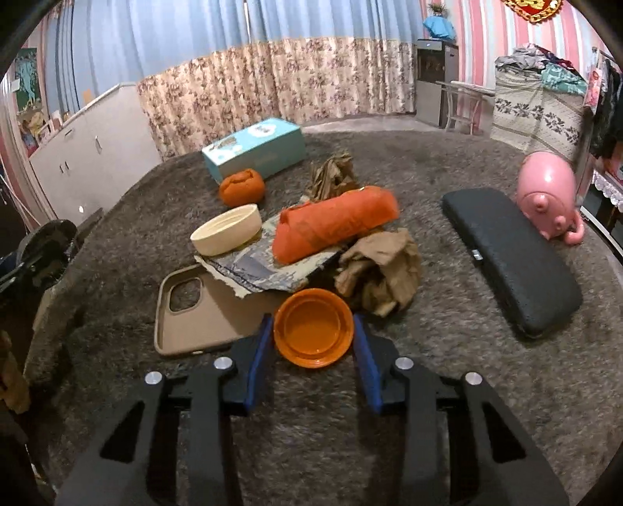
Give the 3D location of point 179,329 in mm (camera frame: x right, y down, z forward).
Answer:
(-92, 51, 142)

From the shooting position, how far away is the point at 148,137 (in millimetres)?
1420

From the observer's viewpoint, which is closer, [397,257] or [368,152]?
[397,257]

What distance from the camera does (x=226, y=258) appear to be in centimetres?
16.4

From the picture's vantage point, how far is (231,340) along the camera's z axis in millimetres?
129

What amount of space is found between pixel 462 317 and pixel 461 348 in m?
0.022

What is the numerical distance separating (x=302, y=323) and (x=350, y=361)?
0.109 feet

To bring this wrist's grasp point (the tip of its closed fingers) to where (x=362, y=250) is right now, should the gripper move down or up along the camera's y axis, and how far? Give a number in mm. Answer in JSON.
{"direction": "up", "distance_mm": 39}

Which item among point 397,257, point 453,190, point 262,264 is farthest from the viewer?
point 453,190

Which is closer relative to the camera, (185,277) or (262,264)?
(262,264)

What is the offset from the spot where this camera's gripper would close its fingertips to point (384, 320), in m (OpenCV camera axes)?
(0.042, 0.002, 0.005)

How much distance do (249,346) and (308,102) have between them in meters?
2.471

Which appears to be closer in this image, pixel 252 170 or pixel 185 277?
pixel 185 277

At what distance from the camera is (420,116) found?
221.5 centimetres

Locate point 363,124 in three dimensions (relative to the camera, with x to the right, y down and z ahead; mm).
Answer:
(516, -1318, 2120)

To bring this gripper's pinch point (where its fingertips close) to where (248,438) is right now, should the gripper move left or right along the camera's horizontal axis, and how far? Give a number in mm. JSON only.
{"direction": "left", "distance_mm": 33}

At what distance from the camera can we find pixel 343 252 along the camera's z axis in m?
0.136

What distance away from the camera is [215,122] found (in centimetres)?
180.7

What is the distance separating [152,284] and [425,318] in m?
0.212

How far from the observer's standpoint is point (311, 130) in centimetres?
207.4

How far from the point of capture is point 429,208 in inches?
7.97

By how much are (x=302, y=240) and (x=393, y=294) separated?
0.059 metres

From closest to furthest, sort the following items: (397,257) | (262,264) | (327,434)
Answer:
1. (327,434)
2. (397,257)
3. (262,264)

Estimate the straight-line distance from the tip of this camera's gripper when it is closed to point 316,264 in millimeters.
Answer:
31

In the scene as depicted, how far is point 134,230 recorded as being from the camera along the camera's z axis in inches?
9.38

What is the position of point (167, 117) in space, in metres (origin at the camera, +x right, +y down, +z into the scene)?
(-1.281, -1.215, 1.571)
